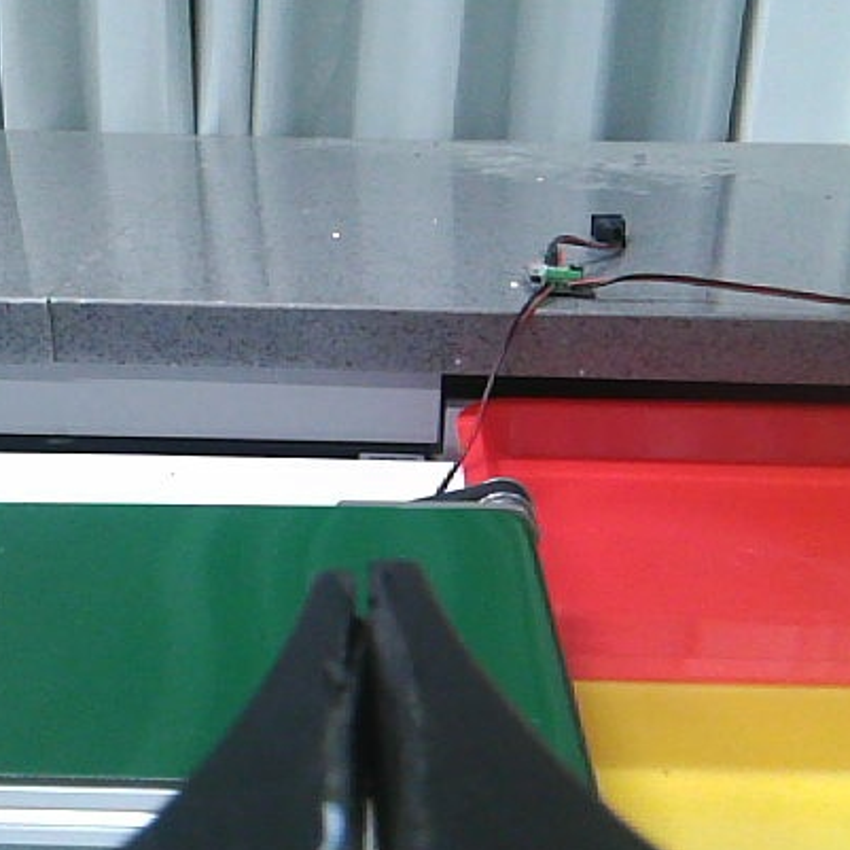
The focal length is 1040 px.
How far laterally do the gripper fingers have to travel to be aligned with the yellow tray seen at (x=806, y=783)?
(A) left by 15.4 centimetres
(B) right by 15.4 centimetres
(B) right by 15.4 centimetres
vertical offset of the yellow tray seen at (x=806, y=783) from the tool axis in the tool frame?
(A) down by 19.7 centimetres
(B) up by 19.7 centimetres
(A) down by 19.7 centimetres
